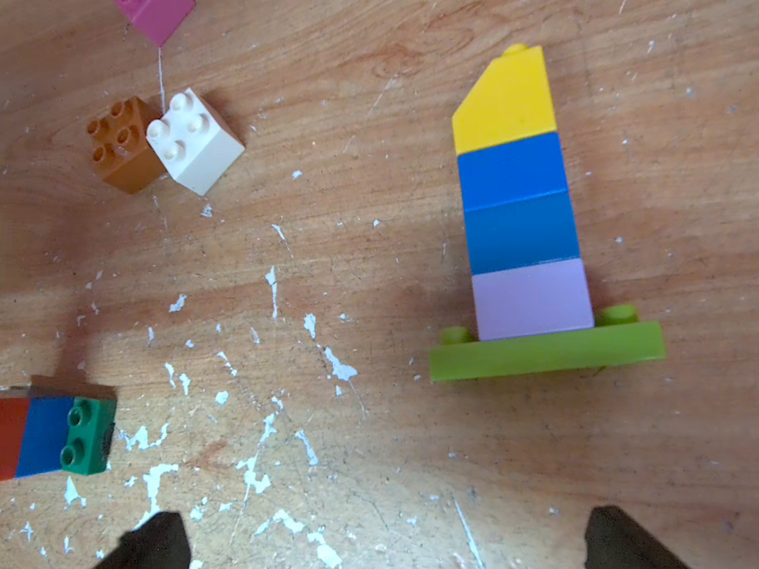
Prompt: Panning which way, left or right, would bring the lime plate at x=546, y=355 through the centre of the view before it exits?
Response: Right.

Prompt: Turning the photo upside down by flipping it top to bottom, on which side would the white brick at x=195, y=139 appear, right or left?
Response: Left.

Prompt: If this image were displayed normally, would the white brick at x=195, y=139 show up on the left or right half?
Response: Left.

